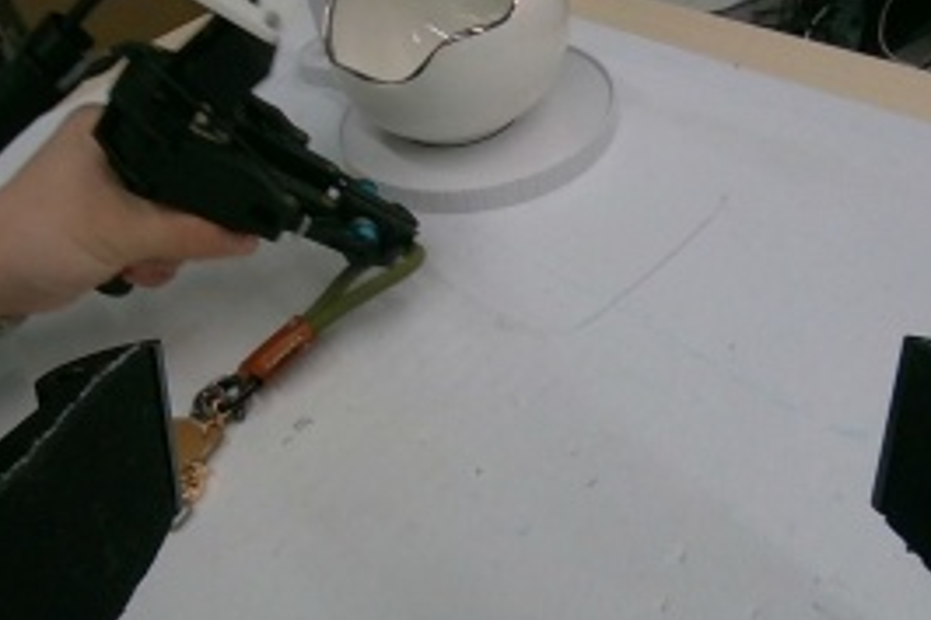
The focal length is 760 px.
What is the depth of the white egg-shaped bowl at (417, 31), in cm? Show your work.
Real size ≈ 13.5 cm
Endpoints: (323, 31), (568, 31)
Size in pixels = 568 − 323 = 245 px
Depth = focal length × real size / size in pixels = 760 × 13.5 / 245 = 41.9 cm
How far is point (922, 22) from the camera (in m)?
1.503
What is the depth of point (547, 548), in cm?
27.3
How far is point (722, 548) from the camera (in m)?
0.261
